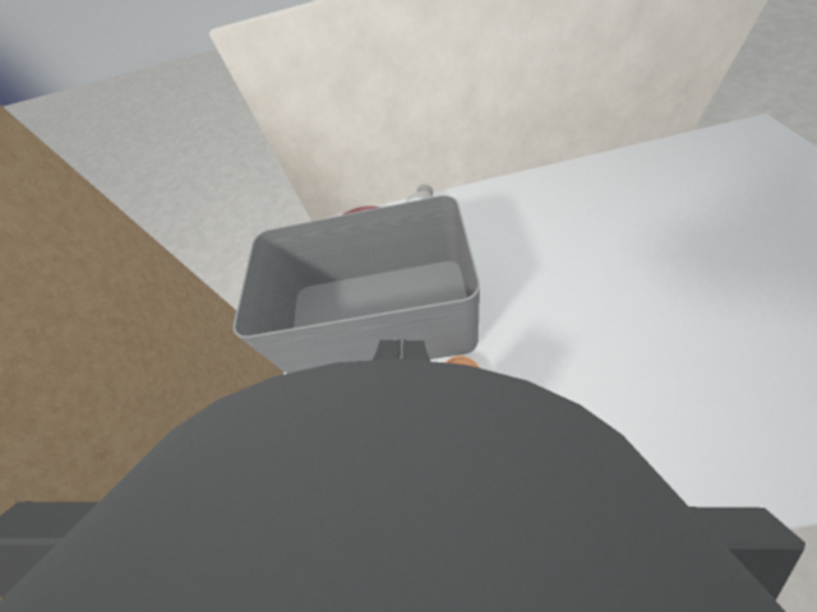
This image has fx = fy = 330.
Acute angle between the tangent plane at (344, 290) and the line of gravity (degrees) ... 90
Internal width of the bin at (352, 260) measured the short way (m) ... 0.162
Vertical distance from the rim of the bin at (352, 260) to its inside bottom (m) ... 0.130
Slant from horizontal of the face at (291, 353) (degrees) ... 90
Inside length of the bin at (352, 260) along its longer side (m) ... 0.271
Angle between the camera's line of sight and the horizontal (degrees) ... 56
